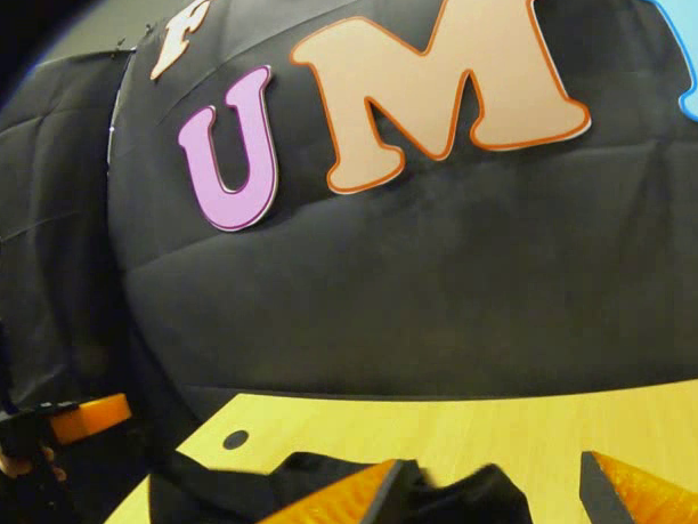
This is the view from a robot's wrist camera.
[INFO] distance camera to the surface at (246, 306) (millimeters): 693
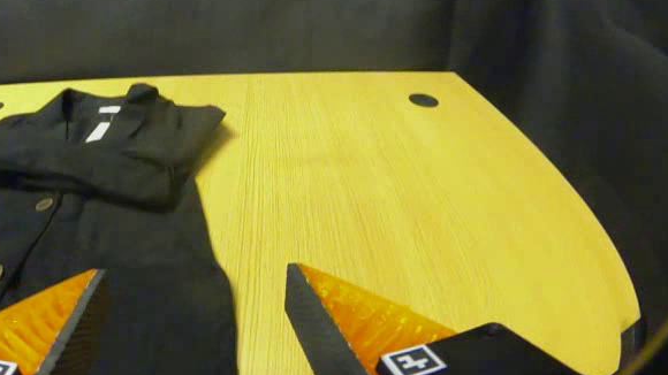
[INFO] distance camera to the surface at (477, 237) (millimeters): 381
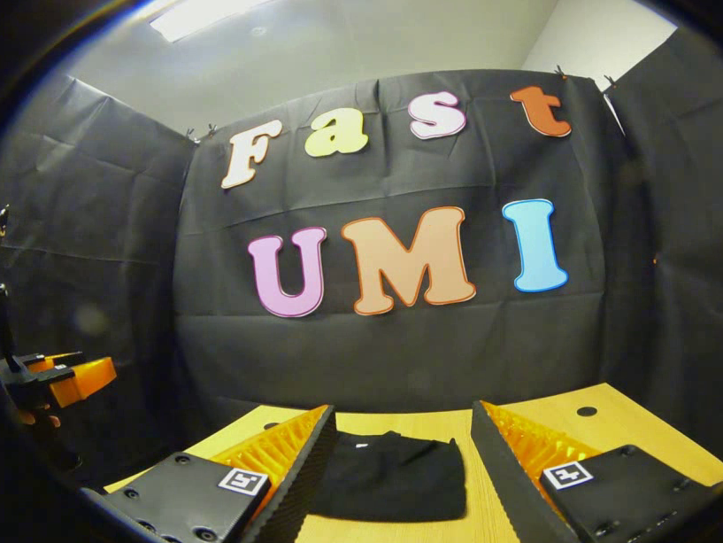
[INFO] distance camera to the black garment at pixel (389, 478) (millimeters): 425
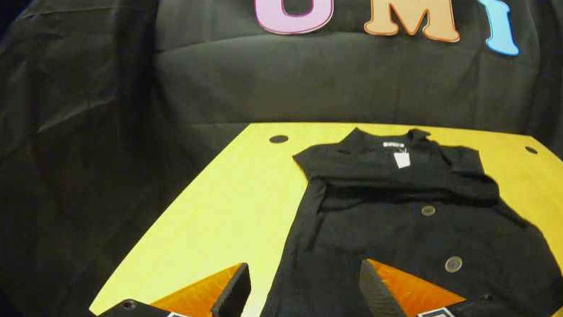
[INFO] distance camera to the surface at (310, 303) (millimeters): 186
